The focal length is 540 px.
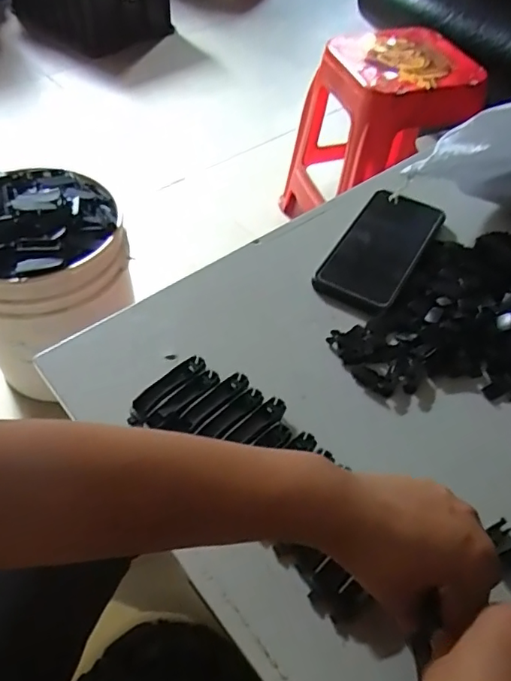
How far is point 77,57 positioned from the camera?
7.060 ft

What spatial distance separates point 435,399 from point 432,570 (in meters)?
0.187

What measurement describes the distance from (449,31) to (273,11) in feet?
4.572

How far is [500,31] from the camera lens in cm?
111.9

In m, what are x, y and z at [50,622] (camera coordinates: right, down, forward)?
(-0.185, 0.254, 0.486)

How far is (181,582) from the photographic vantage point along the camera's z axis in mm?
678

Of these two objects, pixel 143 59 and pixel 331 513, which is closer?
pixel 331 513

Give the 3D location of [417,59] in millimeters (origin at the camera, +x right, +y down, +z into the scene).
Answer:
(334, -579, 1110)

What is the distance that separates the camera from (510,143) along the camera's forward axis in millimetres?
511

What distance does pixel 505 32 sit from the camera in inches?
44.00

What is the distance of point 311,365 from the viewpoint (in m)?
0.462

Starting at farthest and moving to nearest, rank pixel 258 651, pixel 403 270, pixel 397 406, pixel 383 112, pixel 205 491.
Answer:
pixel 383 112 → pixel 403 270 → pixel 397 406 → pixel 258 651 → pixel 205 491

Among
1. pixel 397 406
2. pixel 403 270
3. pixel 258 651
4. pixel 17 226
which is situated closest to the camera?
pixel 258 651

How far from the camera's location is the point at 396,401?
17.36 inches

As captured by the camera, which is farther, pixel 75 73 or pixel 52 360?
pixel 75 73

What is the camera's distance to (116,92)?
7.022 ft

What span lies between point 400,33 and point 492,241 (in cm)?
85.3

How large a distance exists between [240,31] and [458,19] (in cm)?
139.5

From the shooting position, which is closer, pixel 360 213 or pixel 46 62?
pixel 360 213

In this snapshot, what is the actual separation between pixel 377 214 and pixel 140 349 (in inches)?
11.34

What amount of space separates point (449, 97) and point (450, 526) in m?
0.992

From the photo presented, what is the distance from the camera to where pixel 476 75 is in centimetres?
105.1

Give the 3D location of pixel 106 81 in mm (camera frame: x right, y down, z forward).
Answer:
(-586, -1018, 2117)
